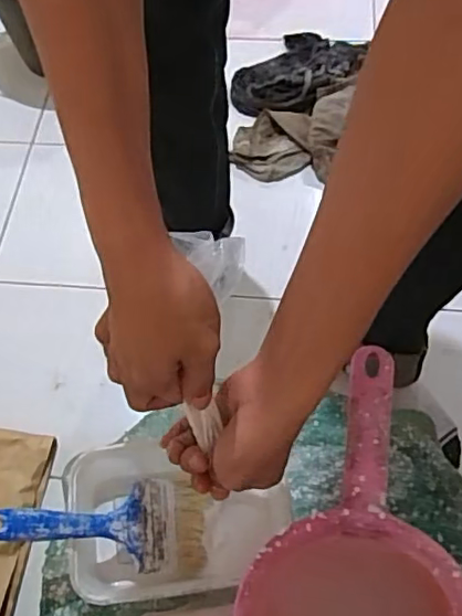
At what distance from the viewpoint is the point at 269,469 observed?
417 mm

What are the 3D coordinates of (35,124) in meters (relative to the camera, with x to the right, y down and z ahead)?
(-0.348, -0.324, 1.134)

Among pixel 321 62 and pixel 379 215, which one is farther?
pixel 321 62

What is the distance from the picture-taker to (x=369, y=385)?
0.433 m

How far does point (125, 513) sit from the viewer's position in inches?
18.59

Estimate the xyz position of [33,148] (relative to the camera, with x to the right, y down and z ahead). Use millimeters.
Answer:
(-342, -273, 1099)

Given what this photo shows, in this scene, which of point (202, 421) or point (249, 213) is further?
point (249, 213)

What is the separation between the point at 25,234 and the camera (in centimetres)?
100.7

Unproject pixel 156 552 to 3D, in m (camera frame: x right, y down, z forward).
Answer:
(-0.058, 0.191, 0.470)

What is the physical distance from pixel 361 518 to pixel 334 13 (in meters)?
1.214

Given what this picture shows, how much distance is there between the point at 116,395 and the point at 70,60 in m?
0.610

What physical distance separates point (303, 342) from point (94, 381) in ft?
1.866

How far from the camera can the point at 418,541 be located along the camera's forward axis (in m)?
0.381

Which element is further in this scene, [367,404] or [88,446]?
[88,446]

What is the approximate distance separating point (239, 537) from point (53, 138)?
2.729 feet

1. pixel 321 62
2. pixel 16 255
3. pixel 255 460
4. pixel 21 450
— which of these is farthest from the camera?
pixel 321 62

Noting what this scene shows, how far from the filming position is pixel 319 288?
1.141ft

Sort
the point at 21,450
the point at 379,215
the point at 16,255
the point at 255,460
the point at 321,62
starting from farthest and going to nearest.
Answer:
the point at 321,62 → the point at 16,255 → the point at 21,450 → the point at 255,460 → the point at 379,215

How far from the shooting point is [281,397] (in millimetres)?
376

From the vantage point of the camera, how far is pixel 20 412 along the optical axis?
909mm

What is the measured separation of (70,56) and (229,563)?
374 millimetres

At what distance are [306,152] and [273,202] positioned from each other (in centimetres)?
9.5

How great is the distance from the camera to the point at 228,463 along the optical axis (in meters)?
0.398
